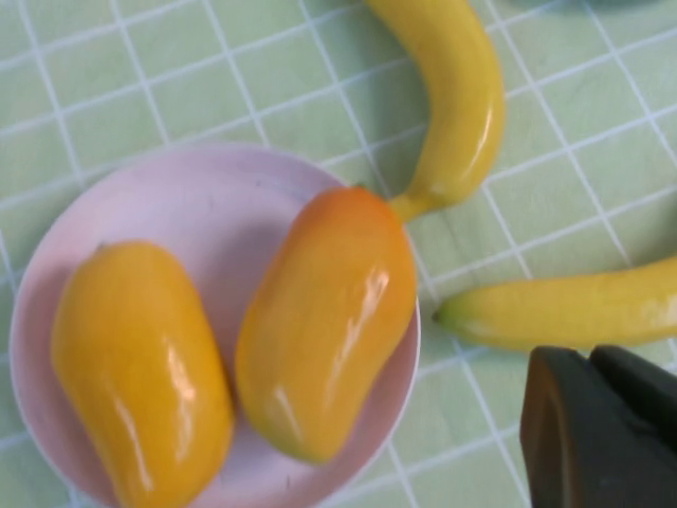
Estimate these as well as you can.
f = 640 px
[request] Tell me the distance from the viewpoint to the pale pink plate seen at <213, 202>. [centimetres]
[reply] 32.9cm
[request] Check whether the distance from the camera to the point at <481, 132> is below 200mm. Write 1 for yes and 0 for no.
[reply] 0
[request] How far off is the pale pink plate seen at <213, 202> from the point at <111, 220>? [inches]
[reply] 2.0in
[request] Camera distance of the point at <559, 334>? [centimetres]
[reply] 28.4cm
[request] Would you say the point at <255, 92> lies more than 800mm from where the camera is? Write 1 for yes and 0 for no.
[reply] 0
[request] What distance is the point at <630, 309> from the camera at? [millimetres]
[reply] 283mm
